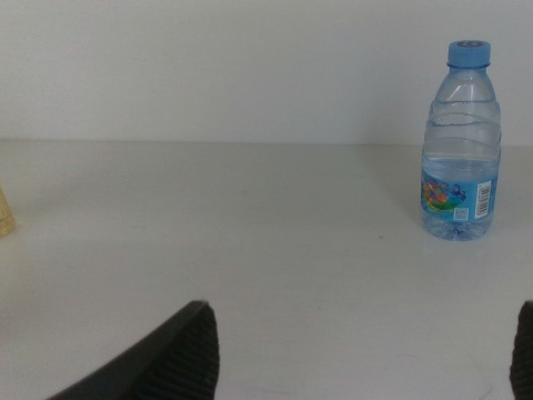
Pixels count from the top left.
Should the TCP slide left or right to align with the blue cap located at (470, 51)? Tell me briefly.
For alignment with the blue cap located at (470, 51), the direction of travel is right.
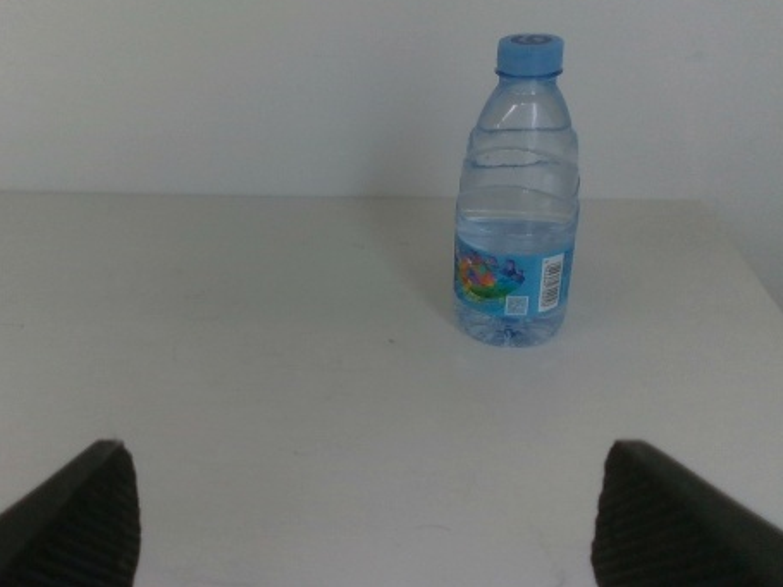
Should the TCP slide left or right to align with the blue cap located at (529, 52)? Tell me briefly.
For alignment with the blue cap located at (529, 52), the direction of travel is right.
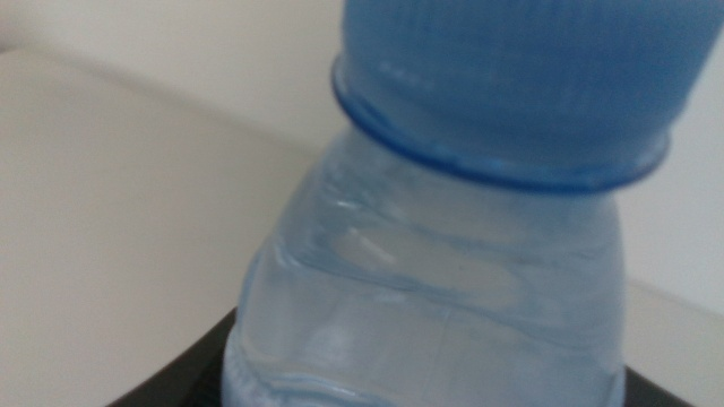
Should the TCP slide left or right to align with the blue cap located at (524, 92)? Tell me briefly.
For alignment with the blue cap located at (524, 92), the direction of travel is right.
